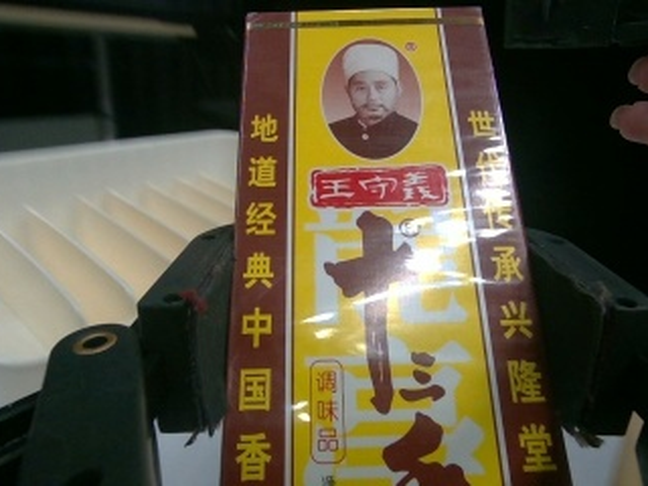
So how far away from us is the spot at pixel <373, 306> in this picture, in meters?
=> The depth is 0.076 m.
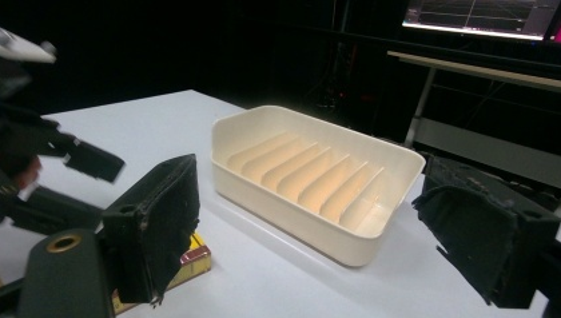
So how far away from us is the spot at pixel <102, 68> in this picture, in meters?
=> The depth is 1.118 m.
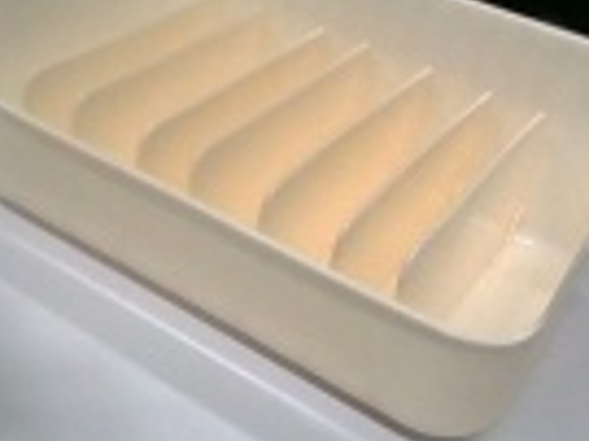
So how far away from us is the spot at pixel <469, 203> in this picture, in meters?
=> The depth is 0.321 m.
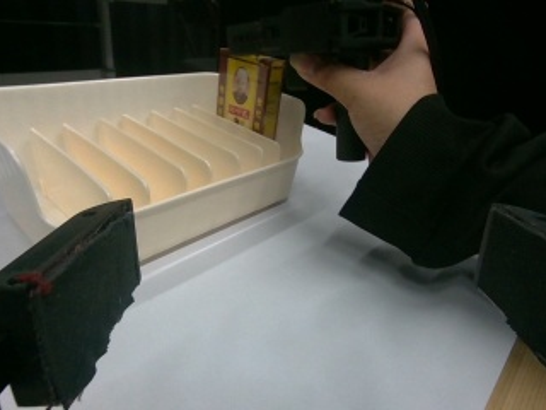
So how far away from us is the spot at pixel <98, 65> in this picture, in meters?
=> The depth is 1.839 m.
